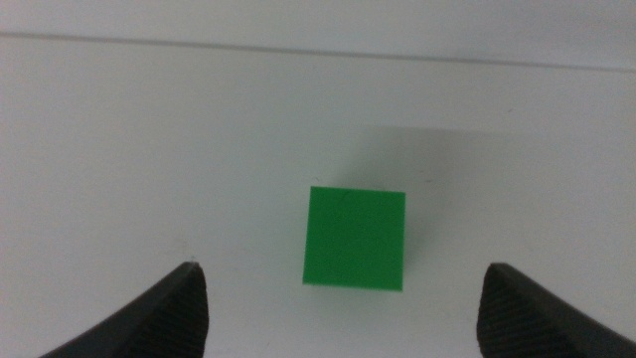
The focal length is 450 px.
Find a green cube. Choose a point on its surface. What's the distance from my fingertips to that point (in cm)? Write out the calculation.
Where the fingertips would meet: at (343, 297), depth ≈ 11.9 cm
Green cube: at (354, 250), depth ≈ 23.4 cm
Ahead = object depth − fingertip depth = 23.4 − 11.9 = 11.5 cm
Right of the fingertips ≈ 1.2 cm
Down from the fingertips ≈ 0.6 cm
Straight-line distance = √(ahead² + right² + down²) = √(11.5² + 1.2² + 0.6²) = 11.6 cm
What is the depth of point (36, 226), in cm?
29.1
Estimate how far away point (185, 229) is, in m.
0.291
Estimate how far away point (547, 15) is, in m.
0.296
